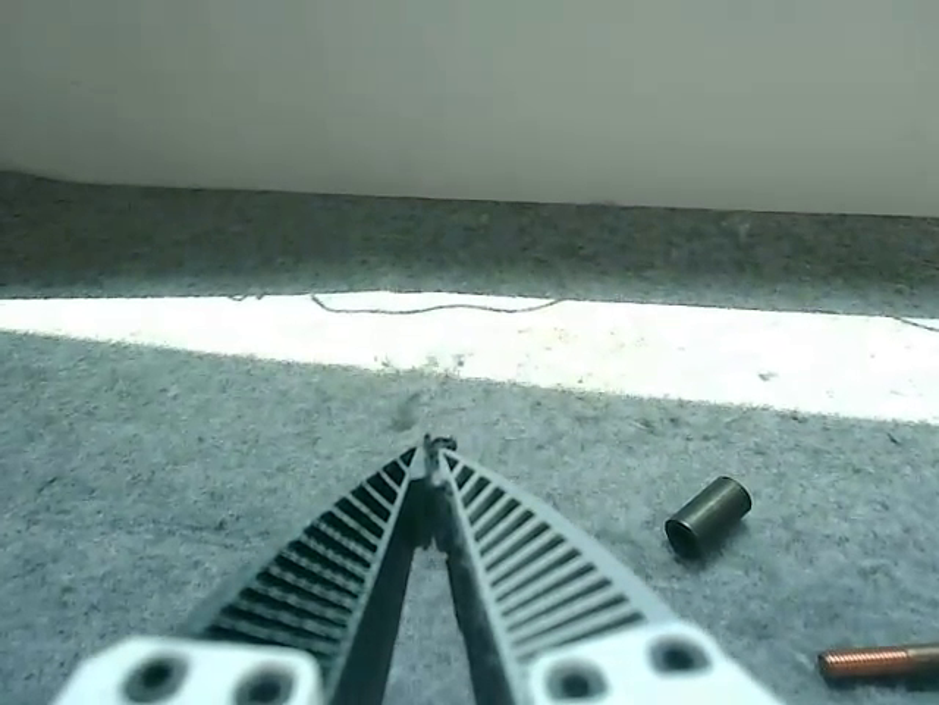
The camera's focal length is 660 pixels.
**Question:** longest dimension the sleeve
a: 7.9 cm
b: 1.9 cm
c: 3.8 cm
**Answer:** c

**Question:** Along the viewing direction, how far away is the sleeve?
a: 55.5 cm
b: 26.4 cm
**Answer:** b

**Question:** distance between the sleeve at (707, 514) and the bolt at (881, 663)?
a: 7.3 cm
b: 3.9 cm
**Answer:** a

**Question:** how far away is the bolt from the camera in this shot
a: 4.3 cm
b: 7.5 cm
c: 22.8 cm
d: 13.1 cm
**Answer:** c

